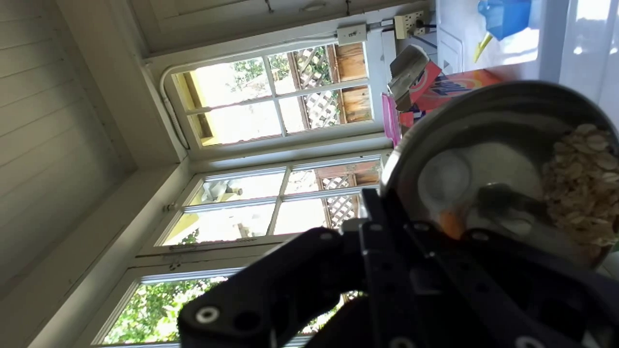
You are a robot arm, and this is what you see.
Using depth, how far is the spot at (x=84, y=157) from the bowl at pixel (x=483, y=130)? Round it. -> 1.6 m
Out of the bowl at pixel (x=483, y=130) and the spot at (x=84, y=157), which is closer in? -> the bowl at pixel (x=483, y=130)
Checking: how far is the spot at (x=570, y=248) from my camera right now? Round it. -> 0.2 m
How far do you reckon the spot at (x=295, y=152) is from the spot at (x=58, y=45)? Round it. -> 1.0 m
